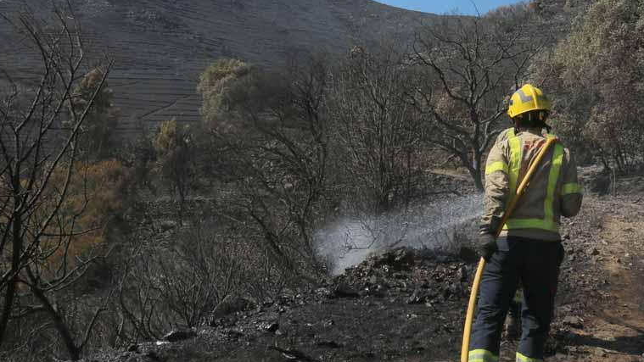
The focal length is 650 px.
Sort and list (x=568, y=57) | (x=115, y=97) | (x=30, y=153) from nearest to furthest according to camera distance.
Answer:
(x=30, y=153) → (x=568, y=57) → (x=115, y=97)

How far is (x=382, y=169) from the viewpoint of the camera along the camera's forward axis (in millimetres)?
13798

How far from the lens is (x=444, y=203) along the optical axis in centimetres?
1543

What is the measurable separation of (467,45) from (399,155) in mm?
4697

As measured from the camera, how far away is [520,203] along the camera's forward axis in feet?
14.5

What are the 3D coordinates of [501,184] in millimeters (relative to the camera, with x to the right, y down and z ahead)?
(1235, 24, 4391)

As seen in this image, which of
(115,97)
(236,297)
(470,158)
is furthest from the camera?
(115,97)

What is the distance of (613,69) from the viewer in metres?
21.2

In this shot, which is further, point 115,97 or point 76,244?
point 115,97

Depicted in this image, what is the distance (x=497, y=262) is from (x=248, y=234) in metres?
12.4

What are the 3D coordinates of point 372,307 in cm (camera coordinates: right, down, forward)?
(55, 138, 715)

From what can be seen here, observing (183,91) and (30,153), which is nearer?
(30,153)

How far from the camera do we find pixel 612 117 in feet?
71.0

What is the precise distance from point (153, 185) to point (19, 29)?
36706mm

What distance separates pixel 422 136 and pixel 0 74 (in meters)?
10.5

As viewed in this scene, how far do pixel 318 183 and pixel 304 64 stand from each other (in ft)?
104

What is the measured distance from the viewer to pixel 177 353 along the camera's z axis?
5672mm

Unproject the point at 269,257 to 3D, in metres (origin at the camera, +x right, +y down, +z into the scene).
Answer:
(-1.10, 1.63, 14.15)

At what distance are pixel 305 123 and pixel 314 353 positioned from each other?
28573 millimetres

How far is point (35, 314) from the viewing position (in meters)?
17.8

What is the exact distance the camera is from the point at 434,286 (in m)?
7.78

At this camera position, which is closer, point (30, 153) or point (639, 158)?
point (30, 153)

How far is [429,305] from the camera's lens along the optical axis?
713 centimetres
